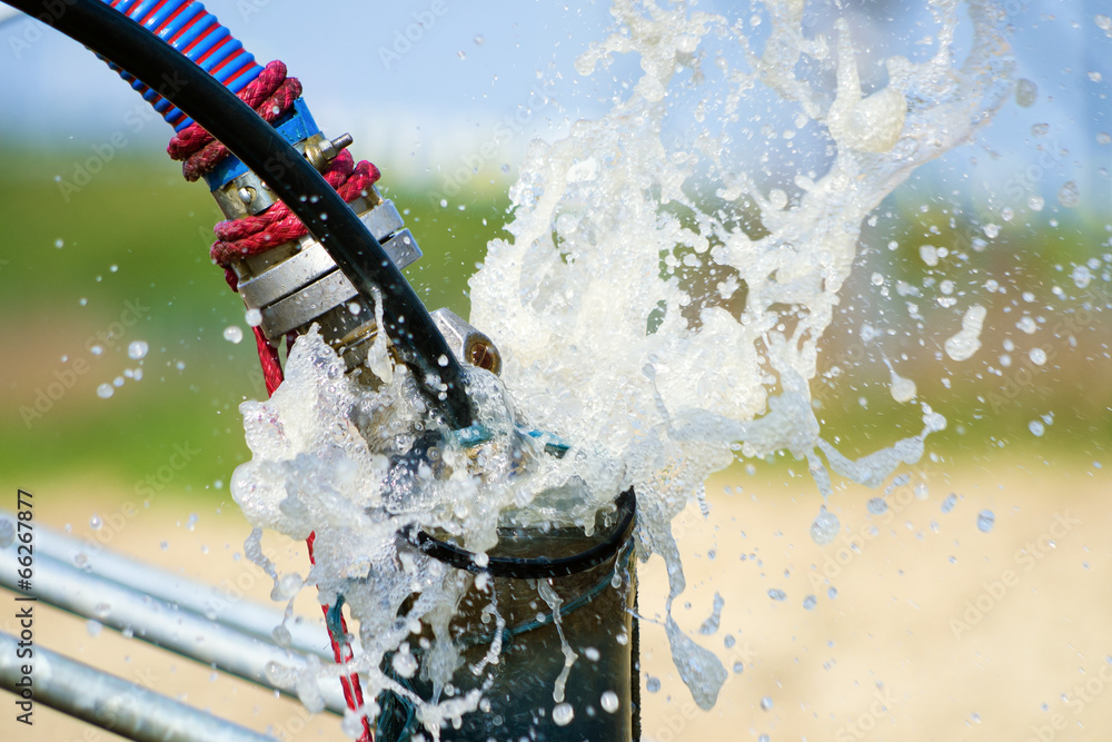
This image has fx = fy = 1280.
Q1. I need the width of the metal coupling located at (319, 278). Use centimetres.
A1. I'd put it at 9.7cm.

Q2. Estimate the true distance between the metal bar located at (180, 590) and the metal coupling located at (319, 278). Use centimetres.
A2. Roughly 44.7cm.

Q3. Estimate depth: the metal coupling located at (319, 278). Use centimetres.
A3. Roughly 69.0cm.

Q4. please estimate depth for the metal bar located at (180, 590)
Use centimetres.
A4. I'd estimate 103.3cm.

